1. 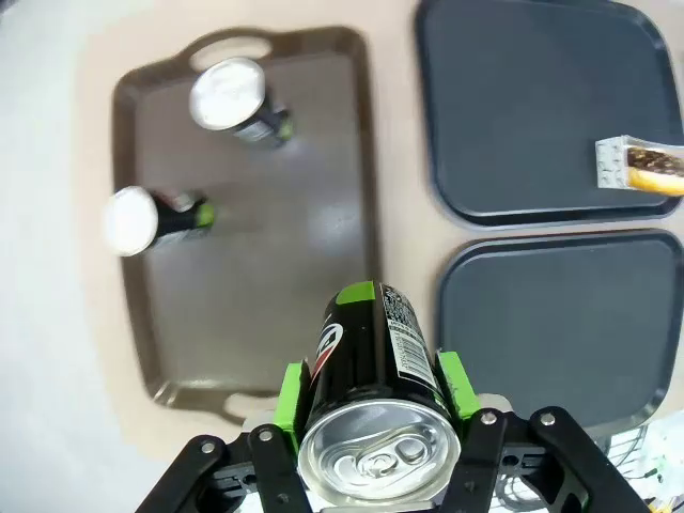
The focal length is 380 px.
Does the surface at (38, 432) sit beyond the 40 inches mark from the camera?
No
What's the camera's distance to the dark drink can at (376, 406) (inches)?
The depth is 4.0 inches.
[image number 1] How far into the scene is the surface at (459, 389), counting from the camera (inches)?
4.5 inches, roughly.
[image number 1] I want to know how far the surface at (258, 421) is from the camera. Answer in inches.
4.2 inches, roughly.
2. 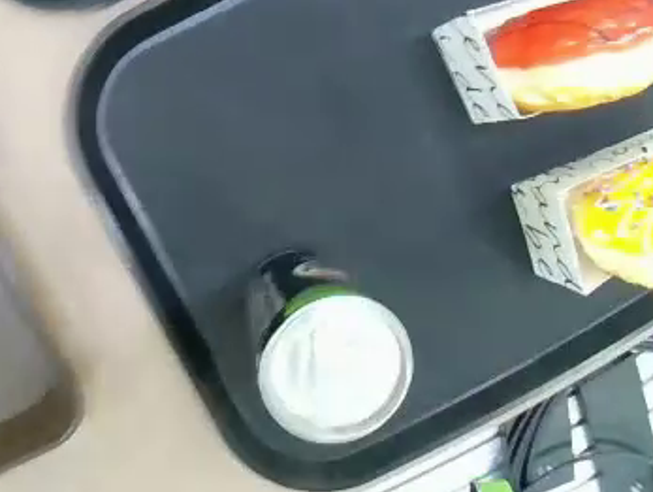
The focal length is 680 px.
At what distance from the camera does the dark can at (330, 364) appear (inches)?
I'd say 8.9 inches.
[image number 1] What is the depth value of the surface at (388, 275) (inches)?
It's about 15.3 inches away.
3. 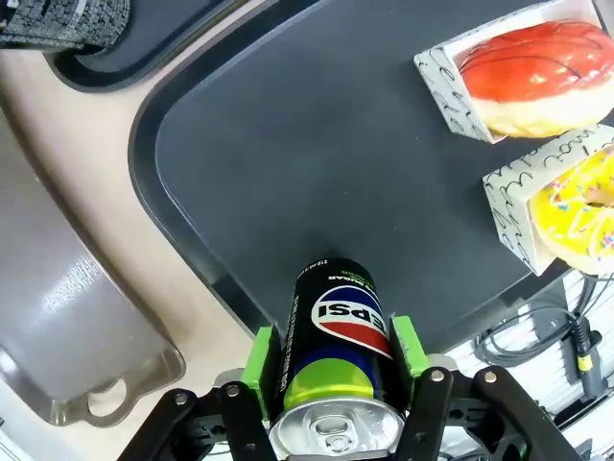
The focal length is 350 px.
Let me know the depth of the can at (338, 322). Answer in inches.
Its depth is about 5.2 inches.
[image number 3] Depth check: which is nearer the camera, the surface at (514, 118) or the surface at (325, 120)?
The surface at (514, 118) sits closer.
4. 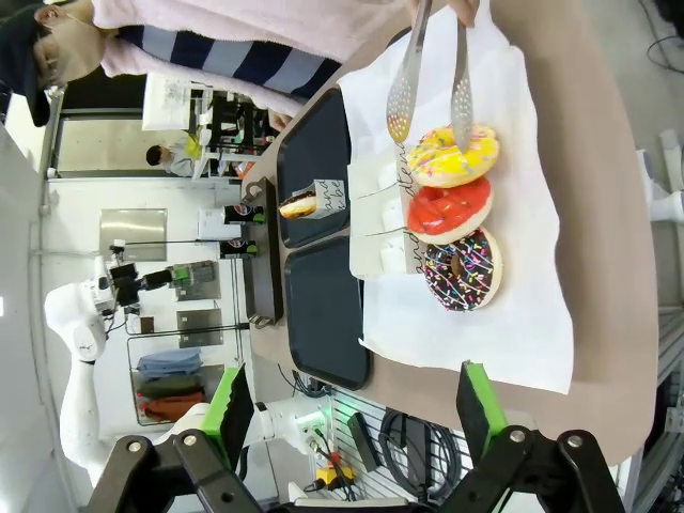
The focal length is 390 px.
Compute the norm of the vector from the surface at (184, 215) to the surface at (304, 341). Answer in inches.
My estimate is 132.4 inches.
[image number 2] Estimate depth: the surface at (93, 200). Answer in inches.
Somewhere near 12.6 inches.
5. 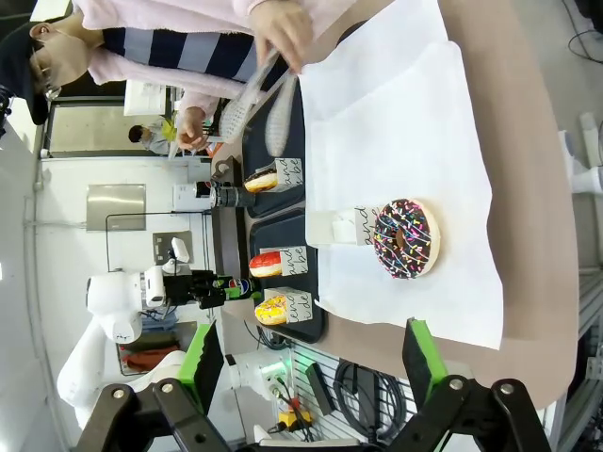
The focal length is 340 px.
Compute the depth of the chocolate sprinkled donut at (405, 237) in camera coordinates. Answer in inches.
Its depth is about 14.9 inches.
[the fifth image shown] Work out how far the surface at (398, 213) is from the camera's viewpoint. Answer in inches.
Close to 15.2 inches.
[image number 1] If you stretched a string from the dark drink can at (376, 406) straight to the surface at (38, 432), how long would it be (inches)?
Straight line: 27.9 inches.
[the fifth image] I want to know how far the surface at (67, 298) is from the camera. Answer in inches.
Its depth is about 126.9 inches.
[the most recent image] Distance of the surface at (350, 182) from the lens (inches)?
Approximately 18.8 inches.
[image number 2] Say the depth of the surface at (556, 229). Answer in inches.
I'd say 12.5 inches.
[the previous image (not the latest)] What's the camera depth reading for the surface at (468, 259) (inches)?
Close to 14.5 inches.
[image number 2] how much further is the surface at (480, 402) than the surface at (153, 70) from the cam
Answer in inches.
The surface at (480, 402) is farther by 2.1 inches.
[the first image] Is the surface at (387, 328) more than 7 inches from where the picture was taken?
No
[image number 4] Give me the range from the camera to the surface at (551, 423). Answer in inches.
Maybe 13.1 inches.
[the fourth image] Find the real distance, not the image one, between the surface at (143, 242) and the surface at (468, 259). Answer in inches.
The distance is about 149.7 inches.
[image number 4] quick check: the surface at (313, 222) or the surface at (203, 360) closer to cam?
I'd say the surface at (313, 222).
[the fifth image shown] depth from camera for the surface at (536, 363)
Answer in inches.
It's about 10.8 inches away.
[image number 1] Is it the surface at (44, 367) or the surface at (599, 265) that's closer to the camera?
The surface at (599, 265), it seems.
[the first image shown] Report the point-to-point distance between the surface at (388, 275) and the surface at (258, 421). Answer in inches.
Approximately 11.5 inches.
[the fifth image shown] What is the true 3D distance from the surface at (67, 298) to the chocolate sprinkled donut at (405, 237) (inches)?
Best guess: 156.6 inches.
